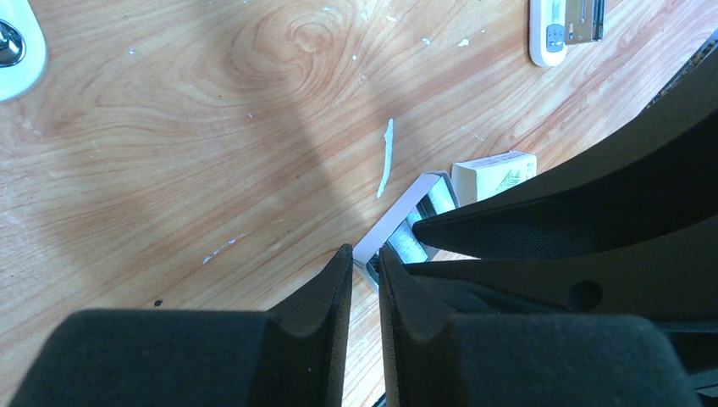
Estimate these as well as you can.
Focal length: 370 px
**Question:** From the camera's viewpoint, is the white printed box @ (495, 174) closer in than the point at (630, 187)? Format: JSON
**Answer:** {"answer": false}

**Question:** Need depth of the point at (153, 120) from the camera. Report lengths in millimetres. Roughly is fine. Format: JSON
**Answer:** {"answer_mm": 104}

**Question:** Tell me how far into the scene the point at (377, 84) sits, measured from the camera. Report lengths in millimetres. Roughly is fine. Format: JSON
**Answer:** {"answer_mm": 149}

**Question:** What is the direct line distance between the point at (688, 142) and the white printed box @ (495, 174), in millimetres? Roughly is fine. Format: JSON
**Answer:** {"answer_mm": 99}

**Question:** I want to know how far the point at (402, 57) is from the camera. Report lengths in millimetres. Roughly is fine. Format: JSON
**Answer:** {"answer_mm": 155}

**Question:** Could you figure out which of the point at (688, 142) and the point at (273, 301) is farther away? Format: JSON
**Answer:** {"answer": "point at (273, 301)"}

